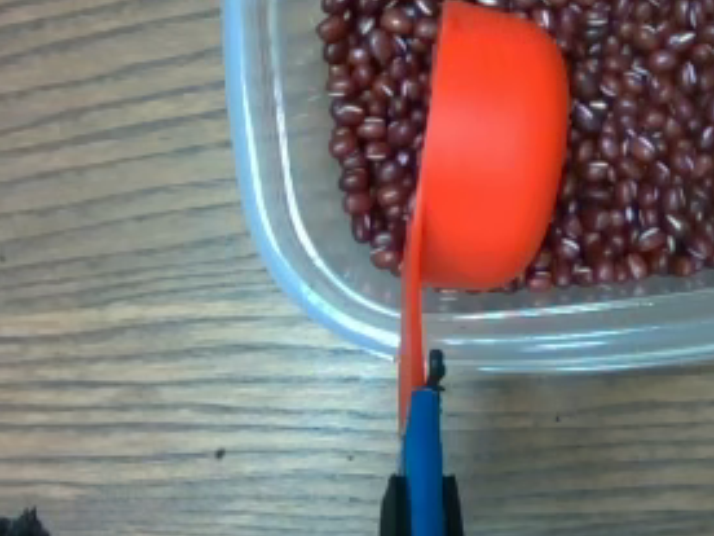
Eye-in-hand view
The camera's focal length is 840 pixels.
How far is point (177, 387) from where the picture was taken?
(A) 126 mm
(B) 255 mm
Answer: (B)
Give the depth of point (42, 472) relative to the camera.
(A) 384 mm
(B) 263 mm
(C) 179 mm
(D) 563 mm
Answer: (B)
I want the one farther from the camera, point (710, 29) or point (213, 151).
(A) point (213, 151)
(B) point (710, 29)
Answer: (A)
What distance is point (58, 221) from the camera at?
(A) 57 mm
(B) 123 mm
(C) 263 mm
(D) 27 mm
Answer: (C)
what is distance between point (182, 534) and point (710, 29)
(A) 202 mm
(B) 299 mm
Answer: (A)
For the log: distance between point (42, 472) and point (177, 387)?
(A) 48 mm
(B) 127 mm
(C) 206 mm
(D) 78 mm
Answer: (A)
